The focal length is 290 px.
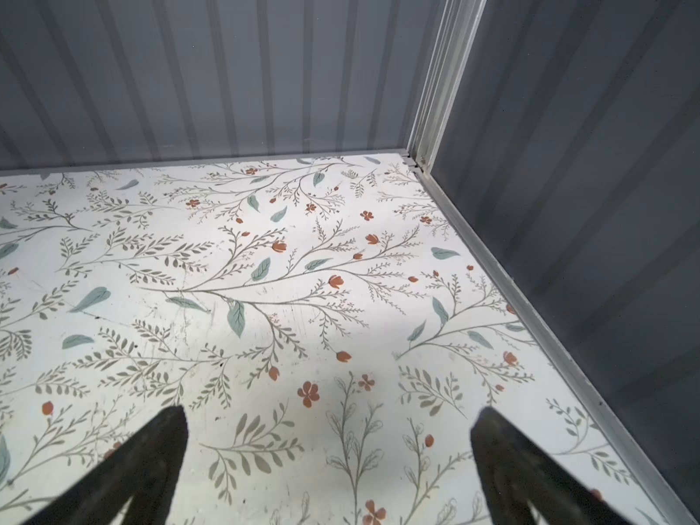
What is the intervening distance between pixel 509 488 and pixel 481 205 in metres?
0.39

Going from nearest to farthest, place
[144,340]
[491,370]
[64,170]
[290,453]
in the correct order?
1. [290,453]
2. [144,340]
3. [491,370]
4. [64,170]

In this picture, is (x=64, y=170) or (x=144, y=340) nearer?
(x=144, y=340)

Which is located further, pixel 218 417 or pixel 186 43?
pixel 186 43

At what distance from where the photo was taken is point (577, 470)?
0.22m

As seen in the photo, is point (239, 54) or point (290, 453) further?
point (239, 54)

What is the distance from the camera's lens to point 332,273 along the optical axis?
305 millimetres

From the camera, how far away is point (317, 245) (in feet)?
1.08

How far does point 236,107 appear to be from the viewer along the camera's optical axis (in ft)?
1.31

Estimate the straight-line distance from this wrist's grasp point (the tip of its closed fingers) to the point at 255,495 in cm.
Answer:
13.1

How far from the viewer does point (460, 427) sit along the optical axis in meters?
0.22

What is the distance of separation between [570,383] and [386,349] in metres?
0.16

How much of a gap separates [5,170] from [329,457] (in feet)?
1.75

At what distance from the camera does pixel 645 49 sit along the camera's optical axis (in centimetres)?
23.9

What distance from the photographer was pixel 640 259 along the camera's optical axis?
10.21 inches

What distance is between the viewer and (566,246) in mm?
316

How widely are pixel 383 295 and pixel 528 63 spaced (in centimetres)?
28.6

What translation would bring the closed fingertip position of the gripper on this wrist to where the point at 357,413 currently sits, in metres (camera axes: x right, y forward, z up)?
(0.010, 0.124, -0.055)

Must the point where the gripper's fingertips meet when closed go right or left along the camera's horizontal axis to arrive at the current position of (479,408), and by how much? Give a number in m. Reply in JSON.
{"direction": "right", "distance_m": 0.104}

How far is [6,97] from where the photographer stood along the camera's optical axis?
1.035 feet

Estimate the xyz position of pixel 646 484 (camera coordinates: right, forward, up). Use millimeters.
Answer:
(205, 220, -143)

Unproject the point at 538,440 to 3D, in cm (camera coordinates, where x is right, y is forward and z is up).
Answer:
(13.7, 22.6, -12.1)

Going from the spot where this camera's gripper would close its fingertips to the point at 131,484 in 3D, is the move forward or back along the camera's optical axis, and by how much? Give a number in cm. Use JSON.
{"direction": "back", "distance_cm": 3.0}

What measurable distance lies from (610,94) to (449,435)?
0.30 meters

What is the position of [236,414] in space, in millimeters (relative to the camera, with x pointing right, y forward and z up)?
(-82, 208, -101)

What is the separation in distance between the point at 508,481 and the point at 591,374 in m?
0.29

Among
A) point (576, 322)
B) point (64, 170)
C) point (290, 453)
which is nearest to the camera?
point (290, 453)
